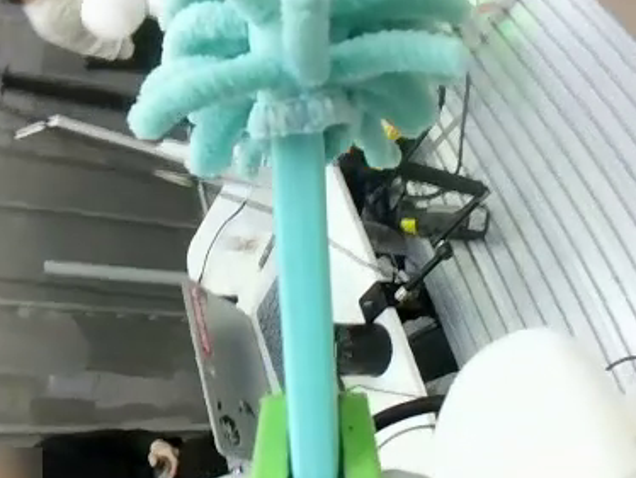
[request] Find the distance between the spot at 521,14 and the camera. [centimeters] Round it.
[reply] Maybe 84 centimeters.
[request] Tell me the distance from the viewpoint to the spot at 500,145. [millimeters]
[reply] It's roughly 862 millimeters from the lens.
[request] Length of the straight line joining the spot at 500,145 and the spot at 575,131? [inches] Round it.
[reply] Close to 5 inches.
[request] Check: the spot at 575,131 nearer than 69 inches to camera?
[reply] yes
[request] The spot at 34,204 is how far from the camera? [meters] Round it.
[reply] 3.02 meters or so.
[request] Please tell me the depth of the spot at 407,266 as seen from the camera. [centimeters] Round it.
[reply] The depth is 95 centimeters.
